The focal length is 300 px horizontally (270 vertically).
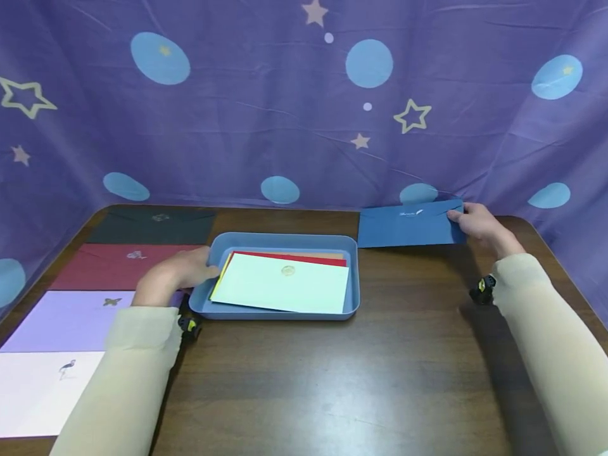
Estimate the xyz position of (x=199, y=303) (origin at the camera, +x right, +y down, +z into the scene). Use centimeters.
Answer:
(-16.7, 13.7, 52.4)

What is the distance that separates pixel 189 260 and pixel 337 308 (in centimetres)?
24.6

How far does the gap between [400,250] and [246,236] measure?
31.4 cm

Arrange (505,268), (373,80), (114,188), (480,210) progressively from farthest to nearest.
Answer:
(114,188)
(480,210)
(373,80)
(505,268)

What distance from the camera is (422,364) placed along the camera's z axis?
442mm

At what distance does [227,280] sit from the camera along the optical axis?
1.836ft

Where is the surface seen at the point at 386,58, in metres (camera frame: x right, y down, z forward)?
(0.124, -0.285, 0.441)

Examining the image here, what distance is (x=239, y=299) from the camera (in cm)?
52.8

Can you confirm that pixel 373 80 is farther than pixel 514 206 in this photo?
No

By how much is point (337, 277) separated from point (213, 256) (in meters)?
0.23

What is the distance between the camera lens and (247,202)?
723mm

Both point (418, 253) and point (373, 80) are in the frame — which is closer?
point (373, 80)

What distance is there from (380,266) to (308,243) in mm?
153

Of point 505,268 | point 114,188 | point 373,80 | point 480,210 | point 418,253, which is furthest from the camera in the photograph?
point 114,188

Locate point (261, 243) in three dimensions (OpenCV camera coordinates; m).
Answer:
(-0.081, 0.033, 0.603)

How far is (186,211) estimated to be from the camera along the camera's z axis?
72.5cm

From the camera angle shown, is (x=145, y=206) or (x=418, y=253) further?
(x=145, y=206)

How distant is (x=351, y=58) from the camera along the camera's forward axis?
0.45 meters

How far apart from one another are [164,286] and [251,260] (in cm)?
17.7

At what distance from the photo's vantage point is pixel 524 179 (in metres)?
0.59

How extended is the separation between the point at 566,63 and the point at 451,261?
426 millimetres

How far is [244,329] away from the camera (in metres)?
0.51

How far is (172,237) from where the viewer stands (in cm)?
67.2
